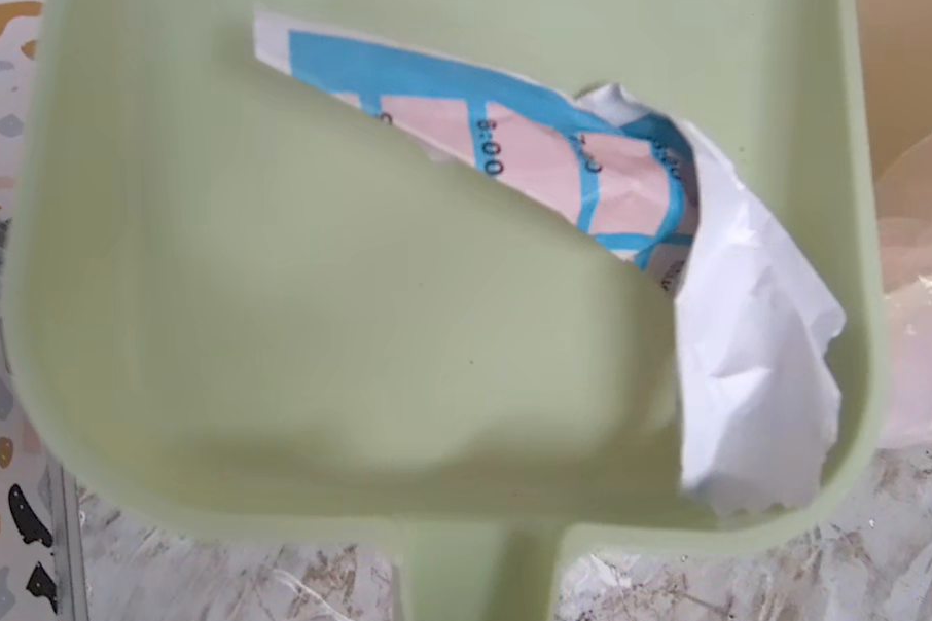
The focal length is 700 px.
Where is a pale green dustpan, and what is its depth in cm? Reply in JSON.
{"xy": [342, 296], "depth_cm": 11.4}
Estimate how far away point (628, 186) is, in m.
0.12
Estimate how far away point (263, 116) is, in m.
0.12
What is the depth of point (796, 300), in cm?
11.4
